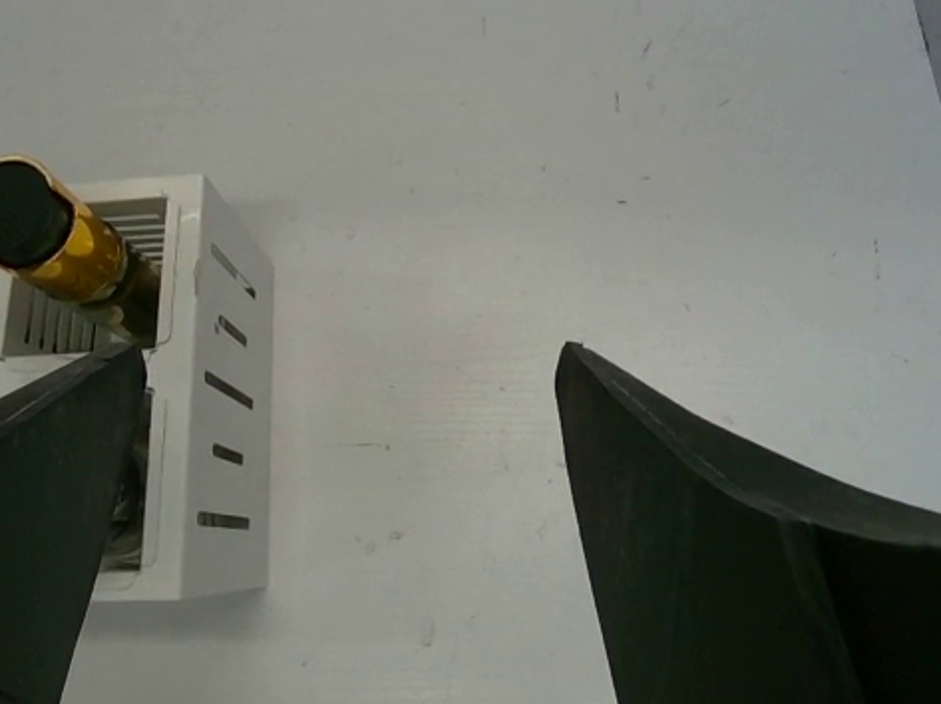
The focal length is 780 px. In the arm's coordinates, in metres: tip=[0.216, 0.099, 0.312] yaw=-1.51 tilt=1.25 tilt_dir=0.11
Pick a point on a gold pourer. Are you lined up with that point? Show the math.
Gold pourer: at (18, 219)
Spot straight below the gripper: (458, 500)
Gap right in the picture ≈ -0.151 m
Gap up in the picture ≈ 0.088 m
Picture right, in the arm's axes = (cos(yaw), sin(yaw)) = (cos(-1.51), sin(-1.51)) = (0.061, -0.998)
Picture up, in the arm's axes = (-sin(yaw), cos(yaw)) = (0.998, 0.061)
Move = gap right × picture right + gap up × picture up = -0.151 × (0.061, -0.998) + 0.088 × (0.998, 0.061) = (0.079, 0.156) m
Goal = tip + move = (0.216, 0.099) + (0.079, 0.156) = (0.295, 0.255) m
Distance to move = √(0.079² + 0.156²) = 0.175 m
Lined up (within 0.02 m)? 0.175 ≥ 0.02, so no
